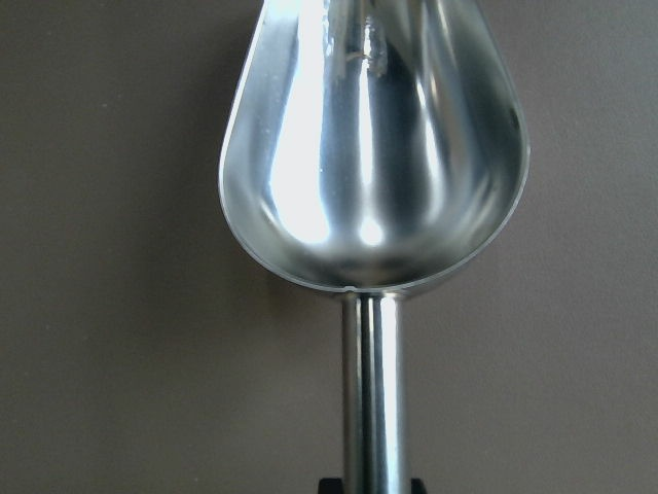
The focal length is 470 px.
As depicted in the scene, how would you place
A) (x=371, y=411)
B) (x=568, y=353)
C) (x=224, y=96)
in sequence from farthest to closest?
(x=224, y=96) > (x=568, y=353) > (x=371, y=411)

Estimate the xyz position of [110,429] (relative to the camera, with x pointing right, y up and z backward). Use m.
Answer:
(-0.103, -0.087, -0.223)

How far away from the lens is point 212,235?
219 mm

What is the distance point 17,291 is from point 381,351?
0.21 metres

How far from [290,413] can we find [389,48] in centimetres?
15.5

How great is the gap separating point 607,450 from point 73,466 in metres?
0.24

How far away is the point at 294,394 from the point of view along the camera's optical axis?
21.3 cm

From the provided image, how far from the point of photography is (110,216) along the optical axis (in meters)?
0.22

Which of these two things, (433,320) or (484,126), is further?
(433,320)

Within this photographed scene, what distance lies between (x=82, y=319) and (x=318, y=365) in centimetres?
11.5

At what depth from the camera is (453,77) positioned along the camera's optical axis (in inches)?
5.70

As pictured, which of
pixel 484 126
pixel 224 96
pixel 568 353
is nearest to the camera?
pixel 484 126

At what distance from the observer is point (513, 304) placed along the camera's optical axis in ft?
0.66

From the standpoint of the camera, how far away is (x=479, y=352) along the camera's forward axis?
20.3 centimetres

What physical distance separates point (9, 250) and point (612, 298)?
0.28 metres

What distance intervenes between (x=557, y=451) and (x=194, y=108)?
21.9 centimetres

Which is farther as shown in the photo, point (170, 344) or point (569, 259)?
point (170, 344)

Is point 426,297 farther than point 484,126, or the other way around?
point 426,297

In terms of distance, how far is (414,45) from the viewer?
0.15 meters

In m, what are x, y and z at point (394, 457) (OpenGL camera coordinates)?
(0.014, -0.045, -0.100)

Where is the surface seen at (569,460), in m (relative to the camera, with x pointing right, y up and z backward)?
(0.100, -0.090, -0.197)

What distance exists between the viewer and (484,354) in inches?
7.98

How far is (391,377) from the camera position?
0.342 feet
